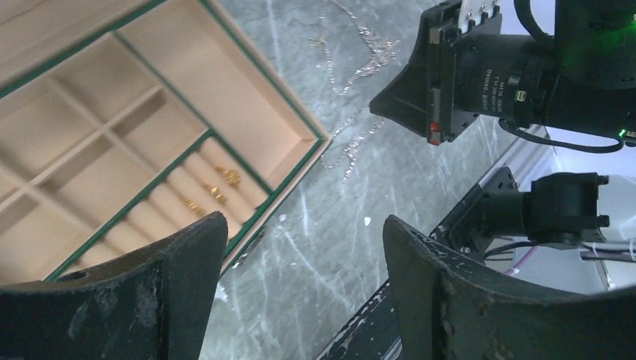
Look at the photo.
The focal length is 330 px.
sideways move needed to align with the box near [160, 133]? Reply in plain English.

The left-right offset of the box near [160, 133] with respect to the end effector is 10.5 cm to the left.

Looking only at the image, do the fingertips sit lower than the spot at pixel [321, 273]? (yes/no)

No.

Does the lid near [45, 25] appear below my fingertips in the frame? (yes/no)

No.

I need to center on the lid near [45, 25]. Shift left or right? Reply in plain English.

The lid near [45, 25] is positioned to the gripper's left.

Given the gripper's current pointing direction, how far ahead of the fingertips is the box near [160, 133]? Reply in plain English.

The approach depth from the fingertips to the box near [160, 133] is about 8.7 cm.

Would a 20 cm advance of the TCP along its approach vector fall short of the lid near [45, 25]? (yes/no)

no

